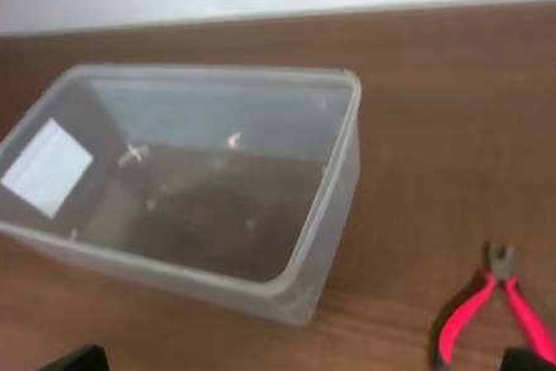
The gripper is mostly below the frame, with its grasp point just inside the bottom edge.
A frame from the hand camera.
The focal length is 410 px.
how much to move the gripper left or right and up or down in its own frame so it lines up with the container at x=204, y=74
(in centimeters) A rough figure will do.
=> It's 9 centimeters left and 4 centimeters up.
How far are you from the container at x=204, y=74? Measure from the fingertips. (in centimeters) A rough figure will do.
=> My estimate: 31 centimeters.
